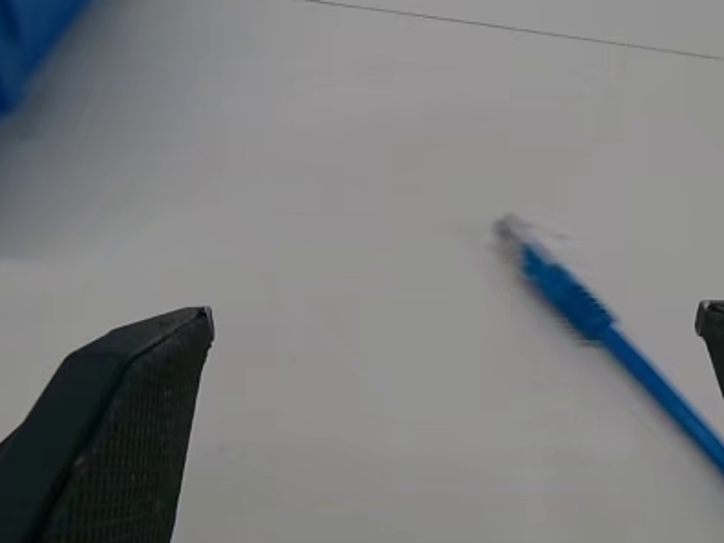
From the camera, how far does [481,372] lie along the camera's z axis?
0.182 meters

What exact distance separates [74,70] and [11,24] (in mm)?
35

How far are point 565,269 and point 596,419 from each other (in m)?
0.041

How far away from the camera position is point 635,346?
18.8cm

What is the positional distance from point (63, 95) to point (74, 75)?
1.2 centimetres

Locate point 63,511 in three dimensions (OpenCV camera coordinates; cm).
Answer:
(-2.5, 2.0, 6.0)

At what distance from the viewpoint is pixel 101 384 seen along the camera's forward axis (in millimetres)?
72

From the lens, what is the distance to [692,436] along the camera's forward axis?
16.8 centimetres

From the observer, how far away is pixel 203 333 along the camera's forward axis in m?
0.102

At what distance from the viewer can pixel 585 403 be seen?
0.177 m

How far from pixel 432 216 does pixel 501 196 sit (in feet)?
0.083

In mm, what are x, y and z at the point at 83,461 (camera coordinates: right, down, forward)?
(-24, 17, 64)

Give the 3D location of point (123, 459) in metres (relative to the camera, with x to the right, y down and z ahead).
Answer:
(-0.023, 0.018, 0.071)

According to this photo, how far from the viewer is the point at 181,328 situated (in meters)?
0.093

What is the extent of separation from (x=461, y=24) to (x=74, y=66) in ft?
0.511

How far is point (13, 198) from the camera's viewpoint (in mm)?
207

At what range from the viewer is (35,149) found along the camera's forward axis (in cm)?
22.3
